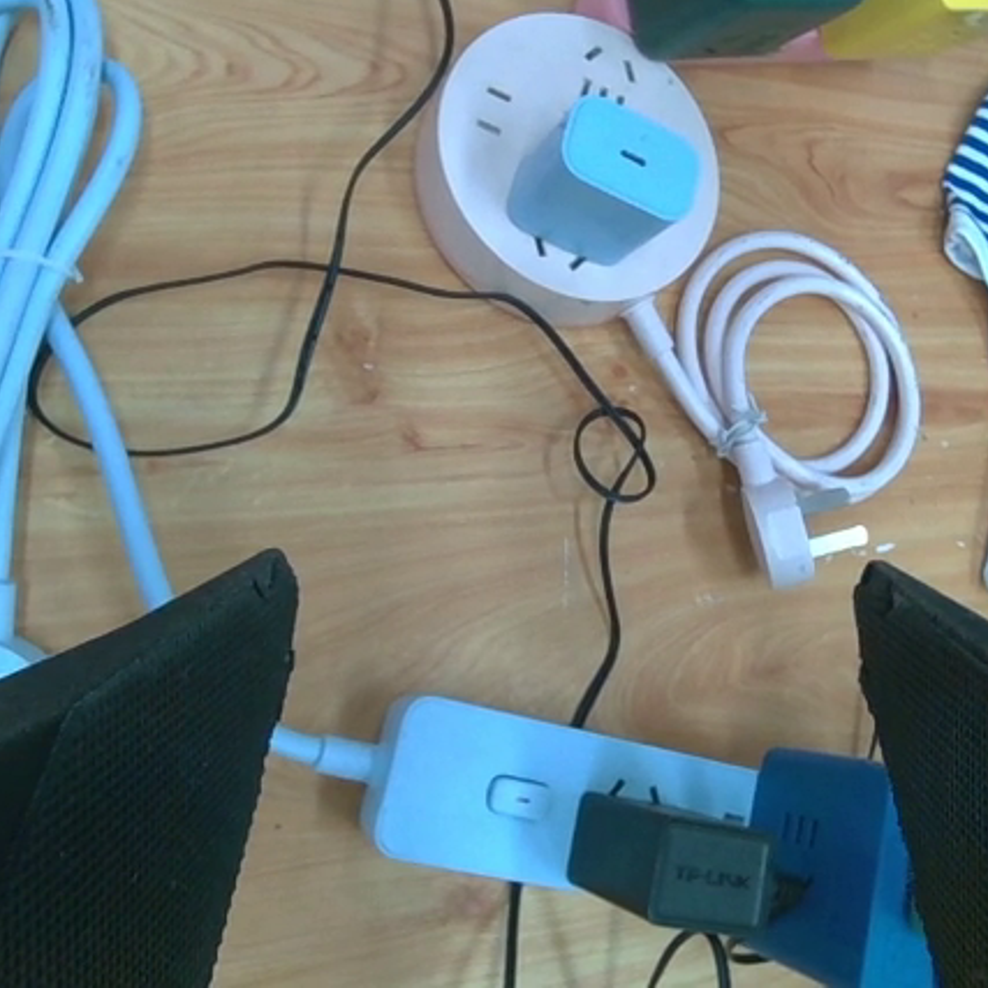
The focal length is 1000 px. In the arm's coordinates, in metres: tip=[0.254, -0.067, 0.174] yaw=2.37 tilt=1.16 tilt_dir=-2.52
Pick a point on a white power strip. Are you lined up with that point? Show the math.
White power strip: pixel (484, 773)
Spot straight below the gripper: (359, 626)
Gap right in the image ≈ 0.032 m
Gap up in the image ≈ -0.040 m
Image right, in the arm's axes = (cos(yaw), sin(yaw)) = (cos(2.37), sin(2.37)) = (-0.717, 0.697)
Image up, in the arm's axes = (-sin(yaw), cos(yaw)) = (-0.697, -0.717)
Move = gap right × image right + gap up × image up = 0.032 × (-0.717, 0.697) + (-0.040) × (-0.697, -0.717) = (0.005, 0.051) m
Goal = tip + move = (0.254, -0.067) + (0.005, 0.051) = (0.259, -0.016) m
Length of the move = √(0.005² + 0.051²) = 0.051 m
Lined up (within 0.02 m)? 0.051 ≥ 0.02, so no
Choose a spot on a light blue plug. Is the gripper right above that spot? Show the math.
Light blue plug: pixel (607, 179)
Spot straight below the gripper: (359, 626)
Gap right in the image ≈ 0.045 m
Gap up in the image ≈ 0.120 m
Image right, in the arm's axes = (cos(yaw), sin(yaw)) = (cos(2.37), sin(2.37)) = (-0.717, 0.697)
Image up, in the arm's axes = (-sin(yaw), cos(yaw)) = (-0.697, -0.717)
Move = gap right × image right + gap up × image up = 0.045 × (-0.717, 0.697) + 0.120 × (-0.697, -0.717) = (-0.116, -0.055) m
Goal = tip + move = (0.254, -0.067) + (-0.116, -0.055) = (0.138, -0.122) m
Length of the move = √((-0.116)² + (-0.055)²) = 0.128 m
Lined up (within 0.02 m)? 0.128 ≥ 0.02, so no
